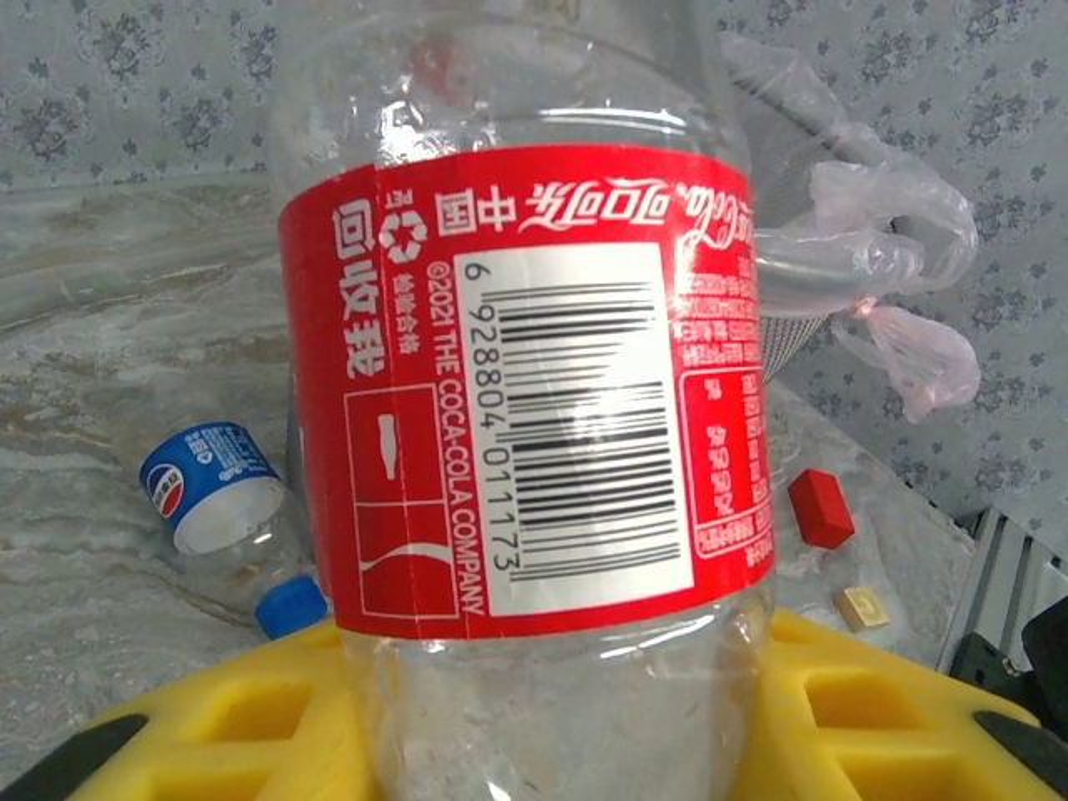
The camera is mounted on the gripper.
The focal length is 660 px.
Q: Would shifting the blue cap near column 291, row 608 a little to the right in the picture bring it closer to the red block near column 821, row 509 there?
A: yes
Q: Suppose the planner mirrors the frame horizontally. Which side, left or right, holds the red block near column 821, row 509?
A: left
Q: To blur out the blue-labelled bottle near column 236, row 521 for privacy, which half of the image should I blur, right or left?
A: left
